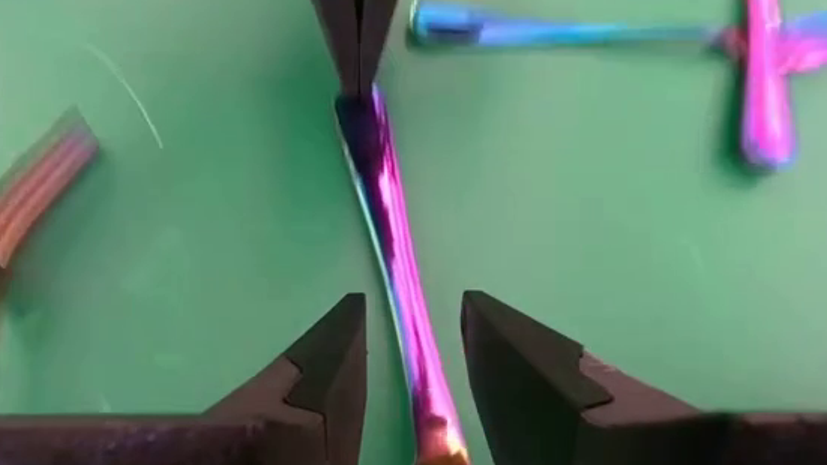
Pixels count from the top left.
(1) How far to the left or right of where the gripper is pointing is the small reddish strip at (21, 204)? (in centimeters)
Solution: 11.6 cm to the left to line up with the small reddish strip at (21, 204).
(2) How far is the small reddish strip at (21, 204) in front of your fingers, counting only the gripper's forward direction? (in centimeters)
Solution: 4.5 cm or so.
